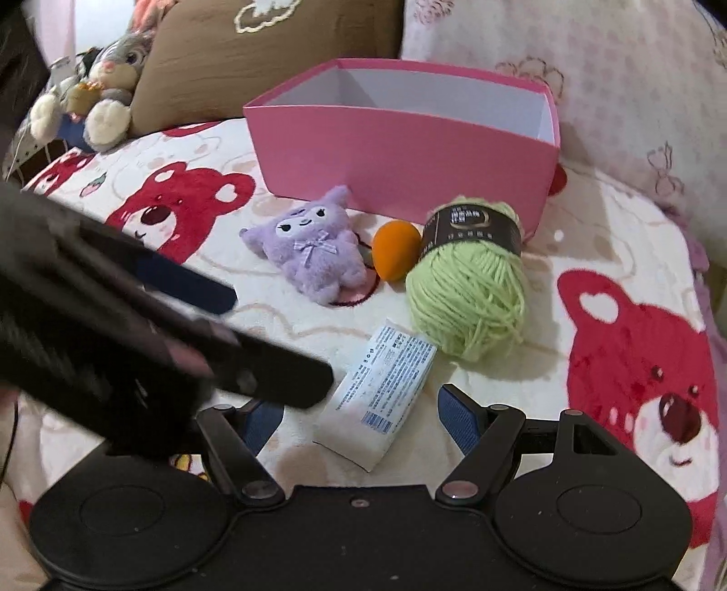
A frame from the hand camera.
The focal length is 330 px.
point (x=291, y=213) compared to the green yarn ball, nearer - the green yarn ball
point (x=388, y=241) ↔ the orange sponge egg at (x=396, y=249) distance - 0.9 centimetres
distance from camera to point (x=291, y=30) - 36.4 centimetres
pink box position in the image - (x=405, y=155)
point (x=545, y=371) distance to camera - 20.0 centimetres
